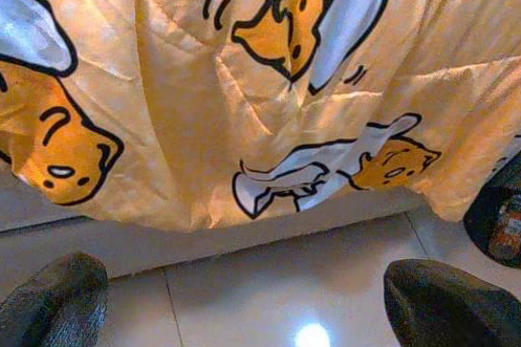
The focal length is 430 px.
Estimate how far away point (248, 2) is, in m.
0.322
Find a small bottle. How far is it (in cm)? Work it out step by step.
Location: (515, 211)
Edge pixels: (501, 259), (518, 194)
Apparent size = √((518 - 501)² + (259 - 194)²) = 67 px
Physical size ≈ 14.1 cm
Distance = focal length · physical size / apparent size = 430 · 14.1 / 67 = 90.5 cm
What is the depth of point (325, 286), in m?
0.821
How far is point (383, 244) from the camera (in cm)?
86.3
